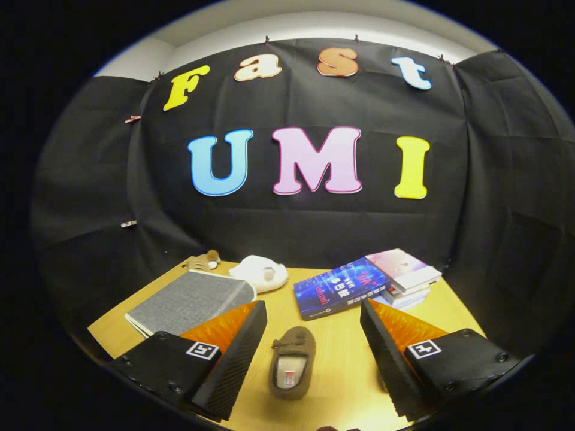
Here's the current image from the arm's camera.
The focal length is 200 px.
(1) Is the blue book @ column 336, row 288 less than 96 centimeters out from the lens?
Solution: yes
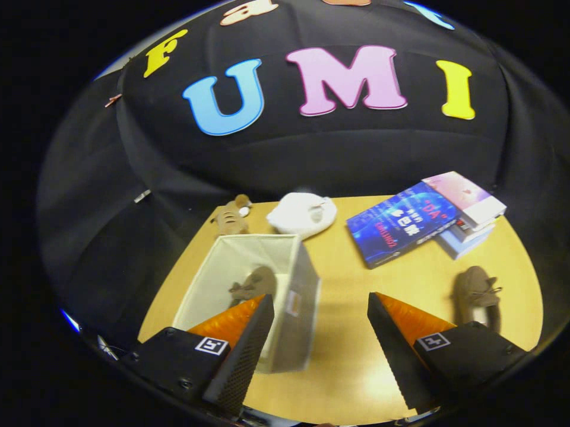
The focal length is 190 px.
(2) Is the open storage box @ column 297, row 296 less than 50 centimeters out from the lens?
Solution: yes
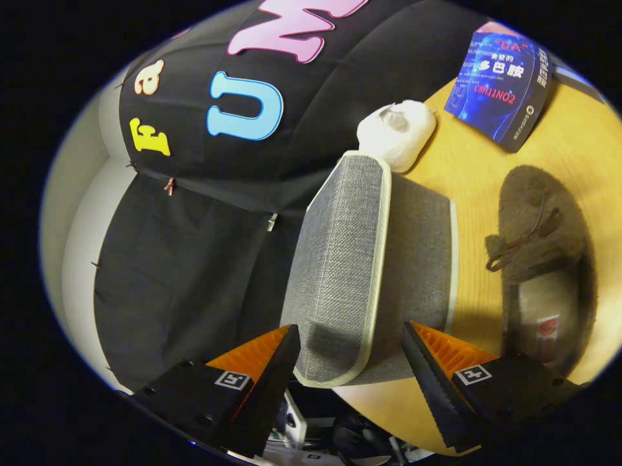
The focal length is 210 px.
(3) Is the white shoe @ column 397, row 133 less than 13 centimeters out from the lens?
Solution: no
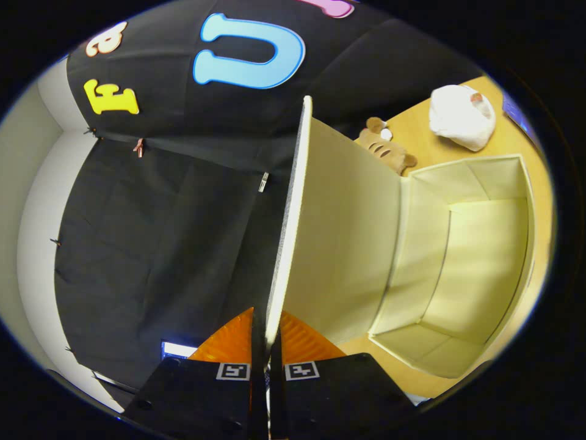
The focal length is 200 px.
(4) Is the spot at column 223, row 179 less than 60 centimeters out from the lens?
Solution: no
